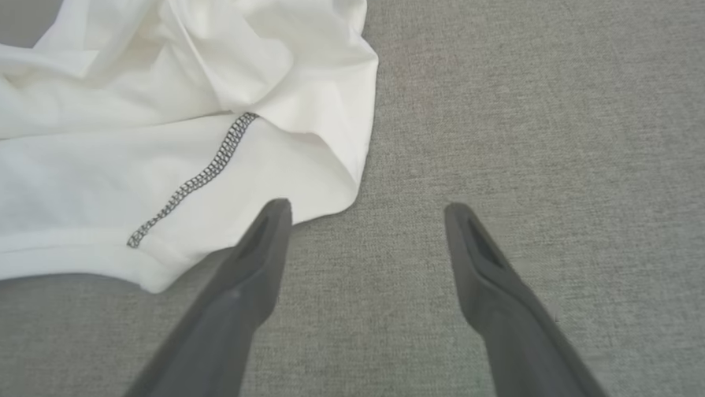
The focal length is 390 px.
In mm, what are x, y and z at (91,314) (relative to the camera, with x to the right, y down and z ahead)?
(-116, 52, 175)

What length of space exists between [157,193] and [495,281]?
0.149m

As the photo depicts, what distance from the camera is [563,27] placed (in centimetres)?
19.1

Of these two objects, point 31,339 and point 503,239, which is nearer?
point 503,239

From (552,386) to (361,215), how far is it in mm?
111

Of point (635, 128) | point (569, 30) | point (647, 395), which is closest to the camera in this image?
point (647, 395)

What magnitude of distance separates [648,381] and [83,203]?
0.756 ft

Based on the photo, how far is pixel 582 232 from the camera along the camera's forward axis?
150 mm

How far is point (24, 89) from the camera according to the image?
18.3 centimetres

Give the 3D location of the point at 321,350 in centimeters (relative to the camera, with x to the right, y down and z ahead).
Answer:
(-1.1, 5.8, 15.2)

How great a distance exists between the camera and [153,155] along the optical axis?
0.174 metres

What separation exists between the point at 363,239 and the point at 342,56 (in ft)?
0.286

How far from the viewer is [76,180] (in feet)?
0.564

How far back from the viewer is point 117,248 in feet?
0.551

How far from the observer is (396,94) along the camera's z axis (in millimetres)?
190

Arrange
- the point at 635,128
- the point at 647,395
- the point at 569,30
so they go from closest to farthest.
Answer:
the point at 647,395 → the point at 635,128 → the point at 569,30

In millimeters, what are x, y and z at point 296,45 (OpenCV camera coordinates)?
(-25, -69, 173)

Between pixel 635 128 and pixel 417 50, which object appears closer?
pixel 635 128

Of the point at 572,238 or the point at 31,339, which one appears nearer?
the point at 572,238

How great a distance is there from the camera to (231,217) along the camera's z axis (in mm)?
168

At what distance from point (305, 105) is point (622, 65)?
0.493 ft

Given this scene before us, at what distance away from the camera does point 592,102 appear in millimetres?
171

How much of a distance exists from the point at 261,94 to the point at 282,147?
0.083 ft
